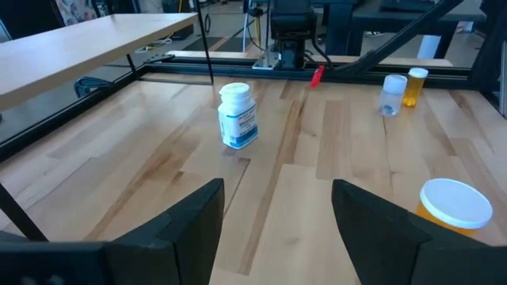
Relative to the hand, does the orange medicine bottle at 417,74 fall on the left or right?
Right for the orange medicine bottle at 417,74.

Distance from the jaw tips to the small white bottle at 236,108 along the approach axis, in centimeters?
The small white bottle at 236,108 is 23.7 centimeters ahead.

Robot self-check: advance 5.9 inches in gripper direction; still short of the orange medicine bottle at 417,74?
Yes.

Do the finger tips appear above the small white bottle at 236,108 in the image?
No.

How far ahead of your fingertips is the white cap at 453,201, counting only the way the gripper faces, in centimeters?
Estimated 7.2 centimeters.

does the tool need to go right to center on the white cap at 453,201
Yes.

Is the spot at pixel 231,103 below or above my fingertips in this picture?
In the picture, the spot at pixel 231,103 is above the fingertips.

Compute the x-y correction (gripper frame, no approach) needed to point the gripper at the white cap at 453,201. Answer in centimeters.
Go 14.1 centimeters right and 5.2 centimeters down.

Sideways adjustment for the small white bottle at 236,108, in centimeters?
From here, 3.6 centimeters left.

